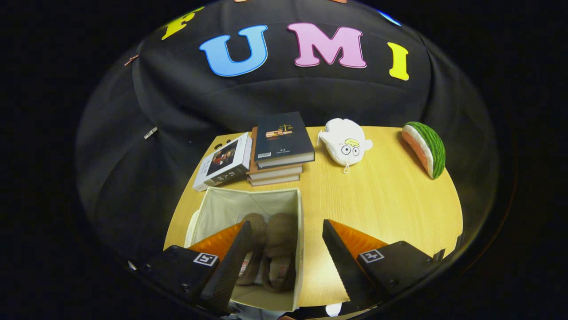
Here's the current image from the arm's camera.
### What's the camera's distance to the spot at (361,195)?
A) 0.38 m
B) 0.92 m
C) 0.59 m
A

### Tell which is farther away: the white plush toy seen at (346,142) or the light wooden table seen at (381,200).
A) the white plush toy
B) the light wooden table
A

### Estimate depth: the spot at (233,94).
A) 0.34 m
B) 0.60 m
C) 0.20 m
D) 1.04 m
B

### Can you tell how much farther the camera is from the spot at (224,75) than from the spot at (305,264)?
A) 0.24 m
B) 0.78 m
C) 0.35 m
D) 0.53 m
A

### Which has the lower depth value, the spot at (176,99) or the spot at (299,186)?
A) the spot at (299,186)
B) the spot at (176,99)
A

